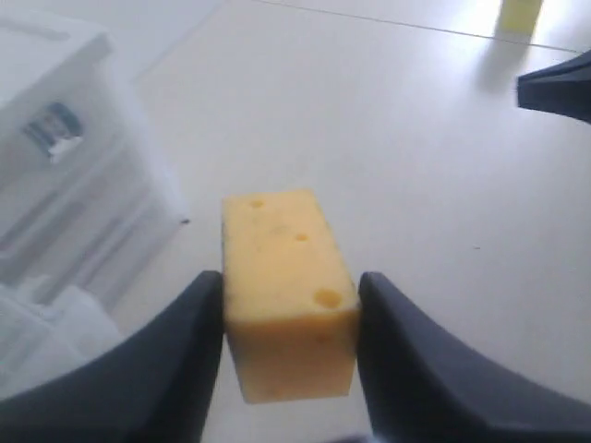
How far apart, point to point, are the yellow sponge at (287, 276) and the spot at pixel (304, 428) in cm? 31.2 cm
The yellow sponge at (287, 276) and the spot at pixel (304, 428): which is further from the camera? The spot at pixel (304, 428)
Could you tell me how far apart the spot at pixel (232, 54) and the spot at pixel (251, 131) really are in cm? 20.8 cm
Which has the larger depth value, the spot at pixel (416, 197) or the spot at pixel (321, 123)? The spot at pixel (321, 123)
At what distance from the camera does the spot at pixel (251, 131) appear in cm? 63.1 cm
